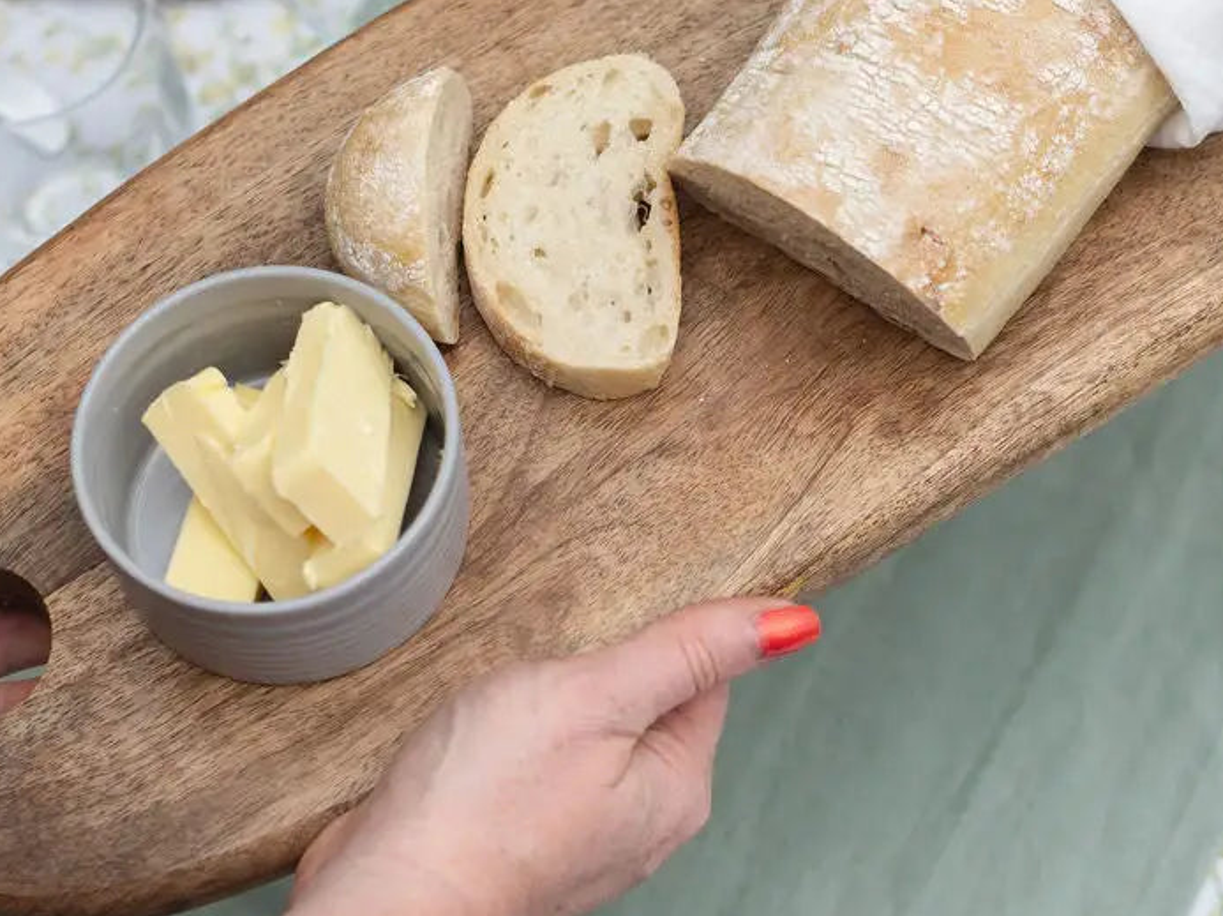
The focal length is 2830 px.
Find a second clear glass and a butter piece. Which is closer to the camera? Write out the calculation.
Second clear glass: at (34, 78), depth ~ 82.6 cm
Butter piece: at (336, 422), depth ~ 60.3 cm
Depths: 60.3 < 82.6
Answer: butter piece
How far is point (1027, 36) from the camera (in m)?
0.653
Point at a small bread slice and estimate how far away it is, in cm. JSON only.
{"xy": [579, 226], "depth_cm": 67.0}
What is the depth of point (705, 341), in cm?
67.3
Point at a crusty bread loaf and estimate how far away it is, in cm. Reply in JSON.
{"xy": [936, 96], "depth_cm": 64.8}
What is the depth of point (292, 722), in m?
0.639
